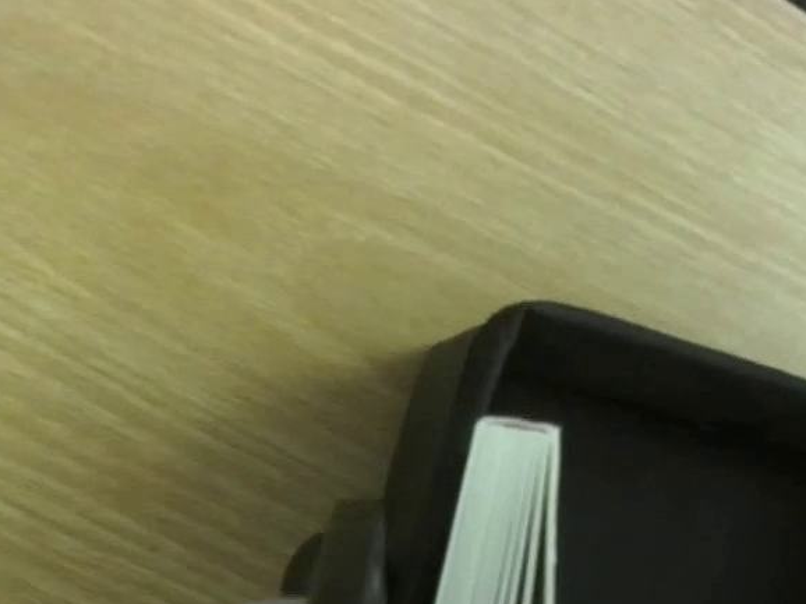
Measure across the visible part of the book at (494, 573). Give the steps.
Actual size ~ 1.9 cm
Edges: (440, 571), (557, 577)
Apparent size = sqrt((557 - 440)**2 + (577 - 571)**2) = 117 px
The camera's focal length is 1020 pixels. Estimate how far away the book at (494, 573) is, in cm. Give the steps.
Depth = focal length * actual size / apparent size = 1020 * 1.9 / 117 = 16.6 cm
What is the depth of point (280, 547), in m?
0.253
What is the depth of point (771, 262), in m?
0.296
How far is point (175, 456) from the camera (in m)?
0.247
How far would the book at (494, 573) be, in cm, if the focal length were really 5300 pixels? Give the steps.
Depth = focal length * actual size / apparent size = 5300 * 1.9 / 117 = 86.1 cm
